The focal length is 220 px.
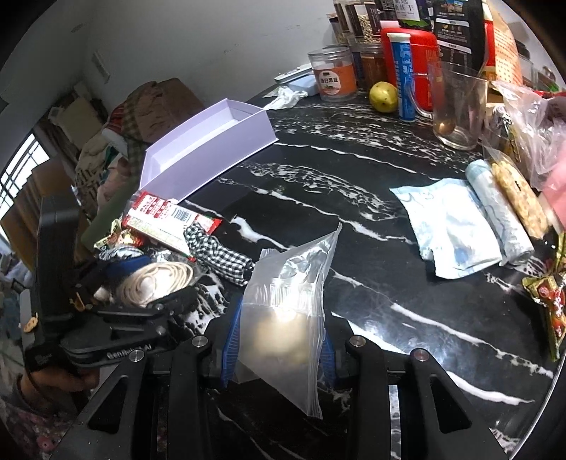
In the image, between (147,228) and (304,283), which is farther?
(147,228)

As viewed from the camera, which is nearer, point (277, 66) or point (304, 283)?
point (304, 283)

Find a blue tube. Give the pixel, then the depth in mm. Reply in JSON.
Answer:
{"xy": [403, 78], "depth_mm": 203}

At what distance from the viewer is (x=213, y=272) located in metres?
0.208

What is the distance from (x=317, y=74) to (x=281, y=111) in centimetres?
11.3

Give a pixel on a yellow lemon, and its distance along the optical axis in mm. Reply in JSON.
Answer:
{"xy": [384, 96], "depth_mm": 254}

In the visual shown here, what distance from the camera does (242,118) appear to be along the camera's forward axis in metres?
0.402

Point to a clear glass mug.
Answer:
(456, 106)

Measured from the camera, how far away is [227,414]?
0.410ft

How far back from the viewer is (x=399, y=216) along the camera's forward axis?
0.585 ft

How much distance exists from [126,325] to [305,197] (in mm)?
205

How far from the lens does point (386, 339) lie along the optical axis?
0.415 feet

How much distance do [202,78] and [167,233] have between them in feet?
3.105

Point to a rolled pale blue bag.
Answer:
(502, 219)

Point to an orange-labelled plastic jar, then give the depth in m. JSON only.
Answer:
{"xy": [334, 76], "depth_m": 0.314}

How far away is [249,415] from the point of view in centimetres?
12.2

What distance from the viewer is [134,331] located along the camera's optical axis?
114 millimetres

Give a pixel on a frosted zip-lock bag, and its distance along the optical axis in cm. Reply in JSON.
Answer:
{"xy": [290, 301], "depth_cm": 10.7}

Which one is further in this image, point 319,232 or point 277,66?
point 277,66

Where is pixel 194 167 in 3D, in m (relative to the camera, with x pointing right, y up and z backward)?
(-0.124, 0.108, -0.287)

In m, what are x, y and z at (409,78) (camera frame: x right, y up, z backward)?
(0.182, 0.228, -0.198)

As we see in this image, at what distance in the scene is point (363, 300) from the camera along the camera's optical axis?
14.9 centimetres

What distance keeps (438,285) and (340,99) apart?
1.255ft
